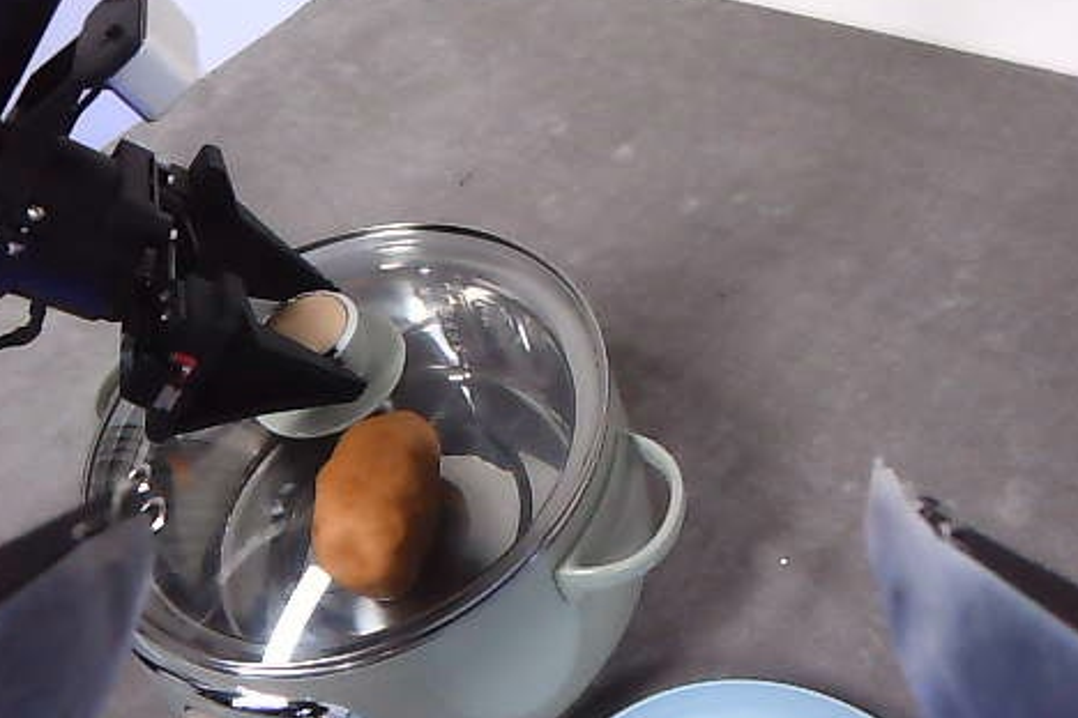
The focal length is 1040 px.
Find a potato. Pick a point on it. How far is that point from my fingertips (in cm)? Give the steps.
Where the fingertips would meet: at (517, 512), depth ≈ 13.4 cm
Potato: at (378, 500), depth ≈ 46.7 cm
Ahead = object depth - fingertip depth = 46.7 - 13.4 = 33.3 cm
Right of the fingertips ≈ -6.3 cm
Down from the fingertips ≈ 5.9 cm
Total distance = √(ahead² + right² + down²) = √(33.3² + (-6.3)² + 5.9²) = 34.4 cm
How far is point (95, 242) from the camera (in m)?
0.36
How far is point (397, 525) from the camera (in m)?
0.46
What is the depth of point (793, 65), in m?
0.79
